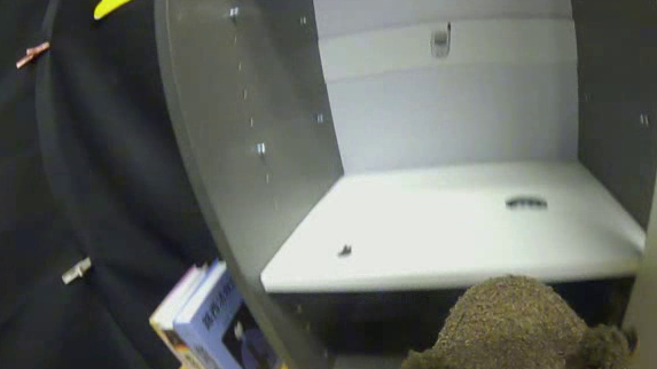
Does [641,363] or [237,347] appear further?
[237,347]

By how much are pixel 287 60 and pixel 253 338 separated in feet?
1.567

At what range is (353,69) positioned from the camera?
49.8cm

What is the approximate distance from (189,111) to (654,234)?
14.37 inches

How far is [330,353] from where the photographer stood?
43.1 centimetres

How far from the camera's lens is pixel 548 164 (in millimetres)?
443

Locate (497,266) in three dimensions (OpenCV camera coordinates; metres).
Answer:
(0.131, 0.072, 0.265)

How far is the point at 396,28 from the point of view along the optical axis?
0.462 meters

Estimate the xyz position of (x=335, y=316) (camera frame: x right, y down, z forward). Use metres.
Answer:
(0.003, 0.196, 0.467)

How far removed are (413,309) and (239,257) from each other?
29.7cm

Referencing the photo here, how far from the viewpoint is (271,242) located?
14.22 inches

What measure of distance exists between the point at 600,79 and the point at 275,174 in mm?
362

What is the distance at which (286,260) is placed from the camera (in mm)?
350

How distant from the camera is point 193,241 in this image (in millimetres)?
830

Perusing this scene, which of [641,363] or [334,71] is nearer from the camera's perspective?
[641,363]

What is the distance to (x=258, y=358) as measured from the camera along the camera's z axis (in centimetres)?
56.3

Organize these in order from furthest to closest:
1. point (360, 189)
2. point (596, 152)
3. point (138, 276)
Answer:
point (138, 276) > point (360, 189) > point (596, 152)
